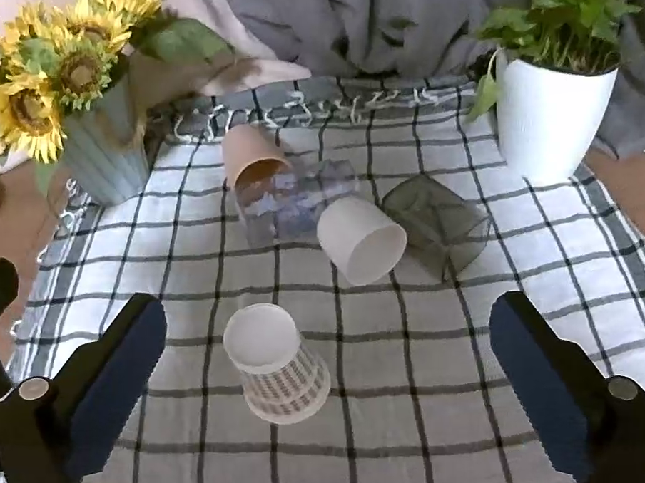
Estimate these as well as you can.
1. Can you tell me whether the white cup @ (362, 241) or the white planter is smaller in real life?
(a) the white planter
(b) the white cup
(b)
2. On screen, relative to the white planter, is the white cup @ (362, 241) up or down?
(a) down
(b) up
(a)
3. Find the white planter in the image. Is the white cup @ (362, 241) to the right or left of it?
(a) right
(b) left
(b)
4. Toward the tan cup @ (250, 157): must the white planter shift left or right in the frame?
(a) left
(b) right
(a)
